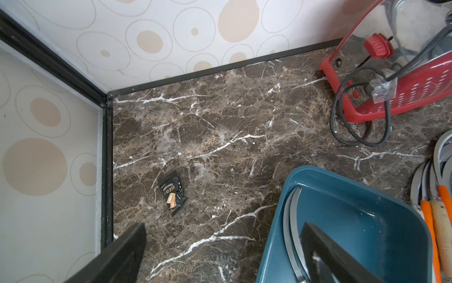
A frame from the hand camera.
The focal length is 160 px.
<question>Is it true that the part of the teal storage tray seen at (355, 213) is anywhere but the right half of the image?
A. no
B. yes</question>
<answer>A</answer>
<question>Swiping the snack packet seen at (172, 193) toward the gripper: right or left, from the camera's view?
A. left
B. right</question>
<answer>B</answer>
